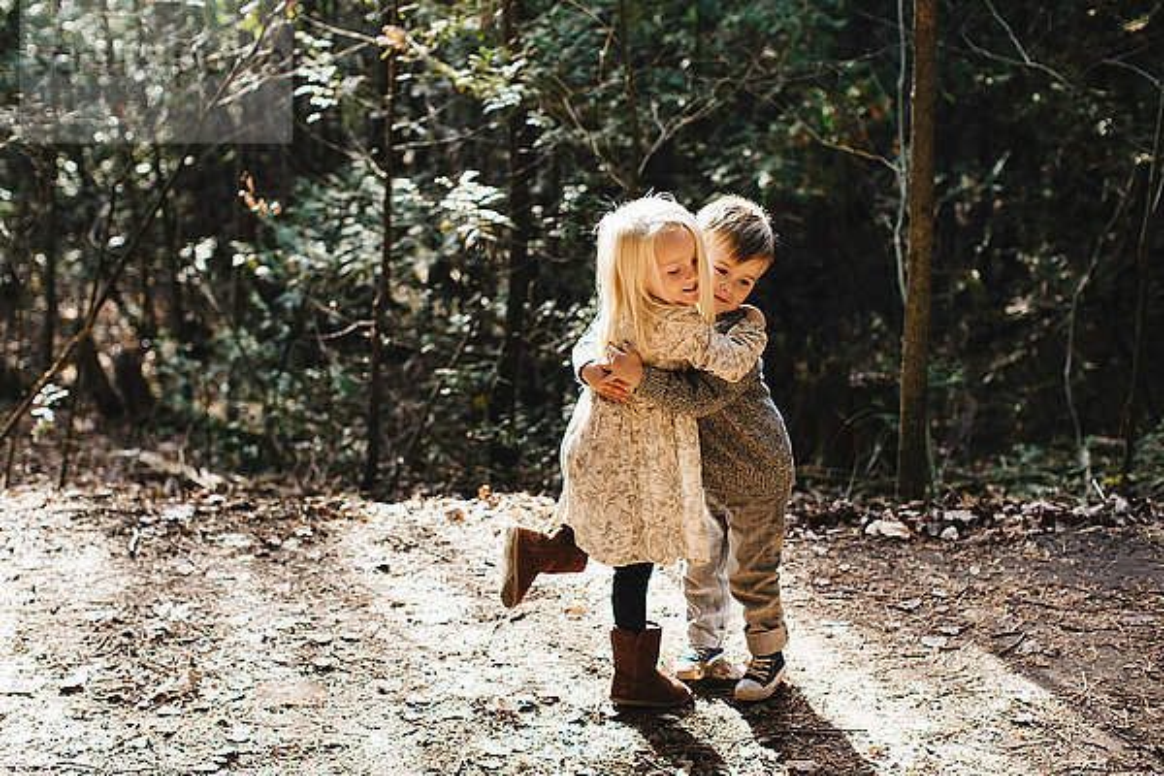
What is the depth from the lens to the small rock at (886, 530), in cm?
499.4
